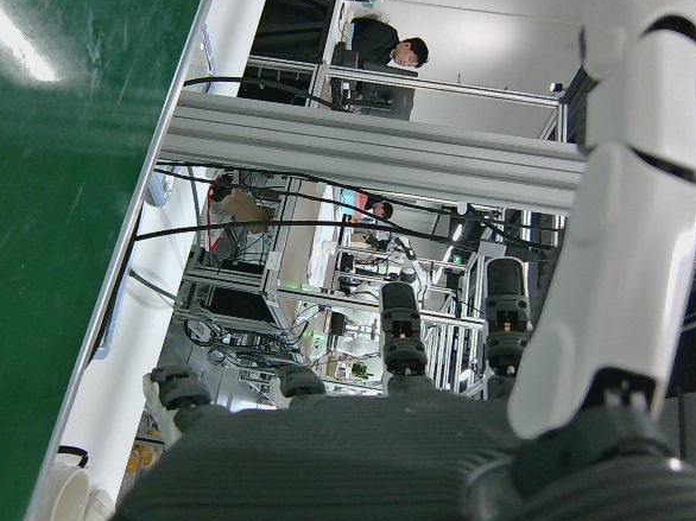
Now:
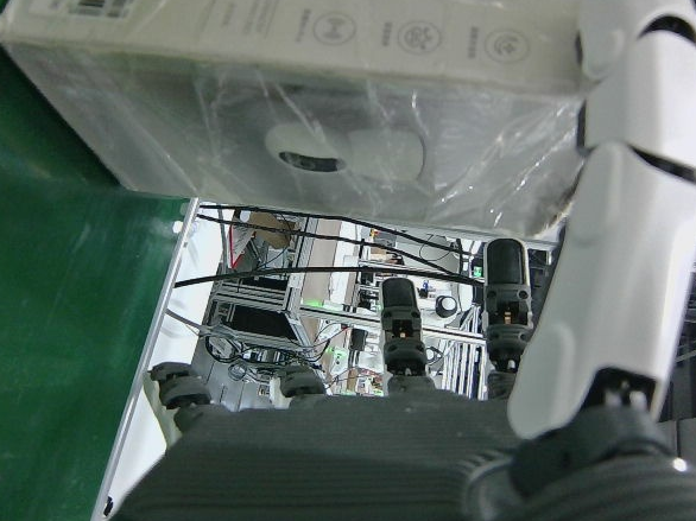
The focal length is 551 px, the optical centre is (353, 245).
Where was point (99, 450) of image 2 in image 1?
[65, 344]
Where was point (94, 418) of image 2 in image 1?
[61, 313]
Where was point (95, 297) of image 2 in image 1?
[61, 204]
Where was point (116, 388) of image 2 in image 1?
[81, 293]
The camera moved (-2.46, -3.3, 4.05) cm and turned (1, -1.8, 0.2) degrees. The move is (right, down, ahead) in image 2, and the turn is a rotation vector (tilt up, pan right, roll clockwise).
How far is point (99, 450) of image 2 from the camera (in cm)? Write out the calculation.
In image 1: (65, 344)
Lens distortion: small
Corrected for the turn = (65, 344) rotated by (-1, 1.8, -0.2) degrees = (86, 353)
Parallax in y = 353 - 450 = -97 px
Pixels from centre = 353 - 245 = 108 px
Depth = (focal length * move down - pixels from centre * move ahead) / parallax = (551 * (-3.3) - 108 * 4.05) / (-97) = (-1818.3 - 437.4) / (-97) = -2255.7 / (-97) = 23.3 cm
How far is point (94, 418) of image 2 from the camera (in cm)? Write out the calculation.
In image 1: (61, 313)
Lens distortion: small
Corrected for the turn = (61, 313) rotated by (-1, 1.8, -0.2) degrees = (82, 323)
Parallax in y = 323 - 418 = -95 px
Pixels from centre = 323 - 245 = 78 px
Depth = (focal length * move down - pixels from centre * move ahead) / parallax = (551 * (-3.3) - 78 * 4.05) / (-95) = (-1818.3 - 315.9) / (-95) = -2134.2 / (-95) = 22.5 cm
